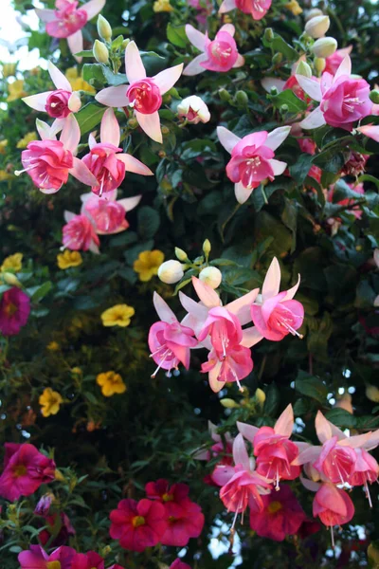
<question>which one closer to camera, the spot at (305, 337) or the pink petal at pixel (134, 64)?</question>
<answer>pink petal at pixel (134, 64)</answer>
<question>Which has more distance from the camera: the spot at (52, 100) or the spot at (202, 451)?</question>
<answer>spot at (202, 451)</answer>
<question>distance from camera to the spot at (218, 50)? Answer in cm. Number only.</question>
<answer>81.5</answer>
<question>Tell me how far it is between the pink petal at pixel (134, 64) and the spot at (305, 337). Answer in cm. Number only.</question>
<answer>32.5</answer>
